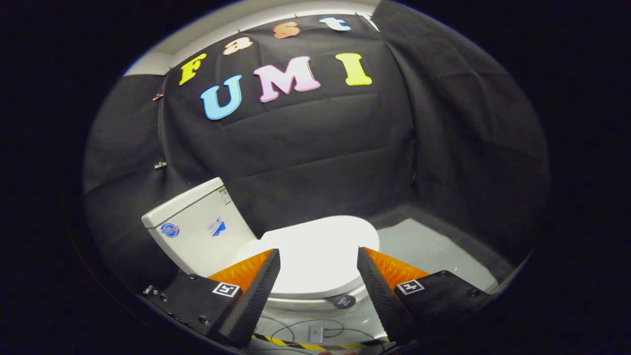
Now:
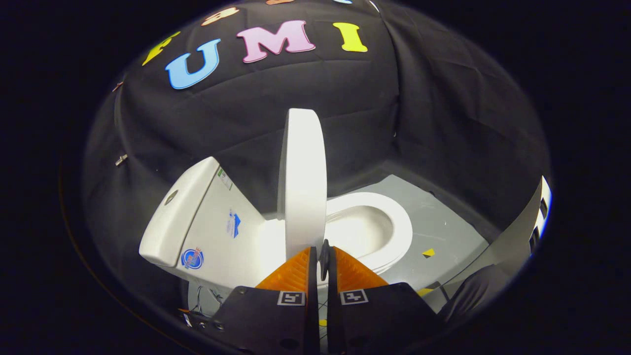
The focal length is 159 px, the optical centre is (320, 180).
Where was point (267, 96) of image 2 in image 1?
[281, 134]
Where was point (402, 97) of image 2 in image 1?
[415, 132]
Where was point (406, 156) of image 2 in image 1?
[425, 196]
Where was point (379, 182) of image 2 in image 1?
[394, 225]
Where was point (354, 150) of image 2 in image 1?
[366, 190]
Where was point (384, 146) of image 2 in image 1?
[400, 187]
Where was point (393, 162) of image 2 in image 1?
[412, 206]
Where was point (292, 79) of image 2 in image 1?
[302, 119]
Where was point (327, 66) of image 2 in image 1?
[334, 105]
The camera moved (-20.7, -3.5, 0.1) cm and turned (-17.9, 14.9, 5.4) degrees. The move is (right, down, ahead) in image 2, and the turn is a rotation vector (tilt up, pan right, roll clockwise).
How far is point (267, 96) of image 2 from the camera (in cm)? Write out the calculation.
Same point in image 1: (281, 134)
Lens distortion: too large to triangulate
Estimated depth ≈ 65.9 cm
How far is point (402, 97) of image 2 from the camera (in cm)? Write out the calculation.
Same point in image 1: (415, 132)
Lens distortion: too large to triangulate
Estimated depth ≈ 86.1 cm
